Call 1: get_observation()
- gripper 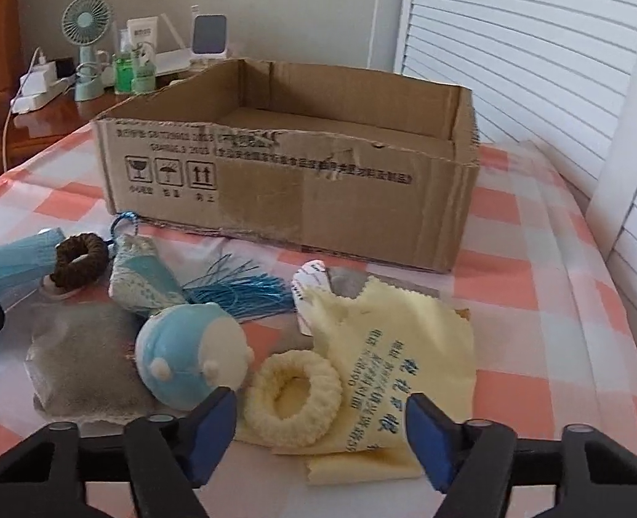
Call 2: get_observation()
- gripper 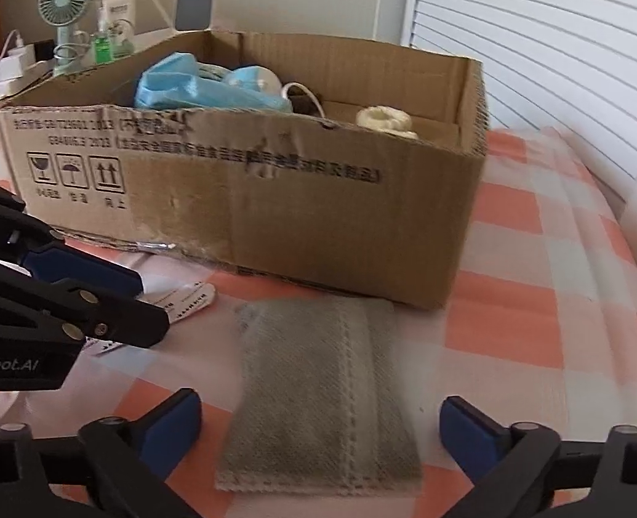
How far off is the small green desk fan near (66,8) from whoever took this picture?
approximately 25.5 inches
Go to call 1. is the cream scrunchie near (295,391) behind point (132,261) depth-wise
no
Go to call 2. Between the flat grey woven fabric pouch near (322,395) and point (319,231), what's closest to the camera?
the flat grey woven fabric pouch near (322,395)
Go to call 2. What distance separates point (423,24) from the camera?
approximately 32.4 inches
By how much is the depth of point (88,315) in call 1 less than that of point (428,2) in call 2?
22.8 inches
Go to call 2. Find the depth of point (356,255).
approximately 7.6 inches
